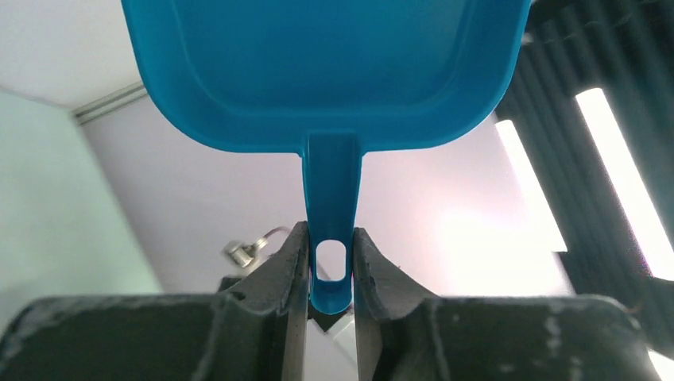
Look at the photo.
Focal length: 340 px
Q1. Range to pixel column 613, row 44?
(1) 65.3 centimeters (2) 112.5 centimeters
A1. (2) 112.5 centimeters

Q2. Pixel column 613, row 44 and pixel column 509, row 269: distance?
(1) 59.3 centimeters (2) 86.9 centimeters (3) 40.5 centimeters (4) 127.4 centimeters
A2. (2) 86.9 centimeters

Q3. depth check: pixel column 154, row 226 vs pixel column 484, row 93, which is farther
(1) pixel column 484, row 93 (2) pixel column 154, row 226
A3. (2) pixel column 154, row 226

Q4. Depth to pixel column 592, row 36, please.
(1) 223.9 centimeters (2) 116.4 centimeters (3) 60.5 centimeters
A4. (2) 116.4 centimeters

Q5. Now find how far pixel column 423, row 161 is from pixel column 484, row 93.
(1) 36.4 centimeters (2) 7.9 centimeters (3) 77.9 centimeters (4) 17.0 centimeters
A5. (3) 77.9 centimeters

